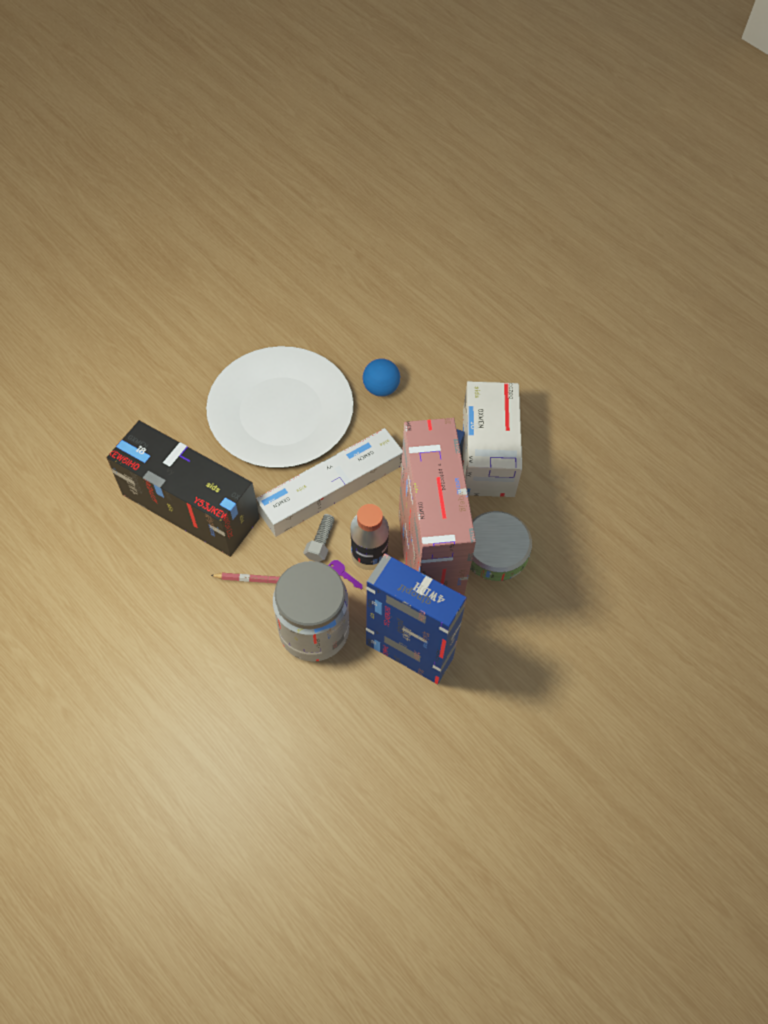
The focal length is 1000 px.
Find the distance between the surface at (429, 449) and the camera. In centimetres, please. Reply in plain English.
108 centimeters, roughly.
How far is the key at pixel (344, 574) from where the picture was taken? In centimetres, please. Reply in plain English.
About 125 centimeters from the camera.
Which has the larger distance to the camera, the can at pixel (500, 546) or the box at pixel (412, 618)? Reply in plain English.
That's the can.
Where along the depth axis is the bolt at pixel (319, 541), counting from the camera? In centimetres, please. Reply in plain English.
Approximately 125 centimeters.
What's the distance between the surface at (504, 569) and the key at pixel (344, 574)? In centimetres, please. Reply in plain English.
~20 centimeters
